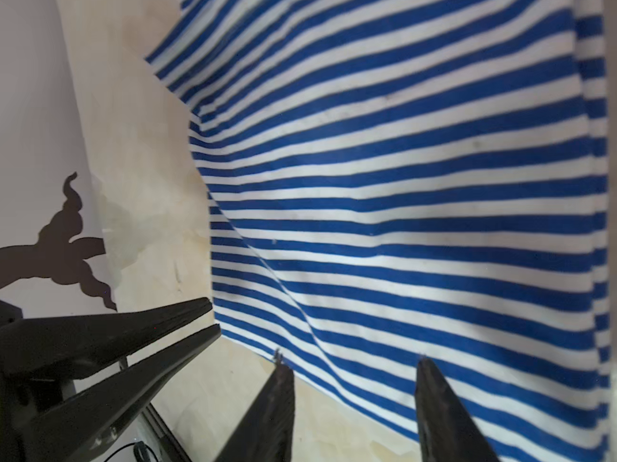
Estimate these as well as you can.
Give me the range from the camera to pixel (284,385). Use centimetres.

That's 9.0 centimetres.

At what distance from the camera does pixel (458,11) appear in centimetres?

It's about 7.9 centimetres away.

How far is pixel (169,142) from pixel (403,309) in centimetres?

Roughly 24.3 centimetres in a straight line.

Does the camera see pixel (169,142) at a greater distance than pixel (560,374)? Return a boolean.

true

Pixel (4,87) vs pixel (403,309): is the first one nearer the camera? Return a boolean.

false

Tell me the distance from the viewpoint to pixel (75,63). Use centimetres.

46.3 centimetres from the camera.

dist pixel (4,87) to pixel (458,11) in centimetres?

64.5 centimetres or so.

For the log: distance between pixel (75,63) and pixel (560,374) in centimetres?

Estimated: 59.3 centimetres.

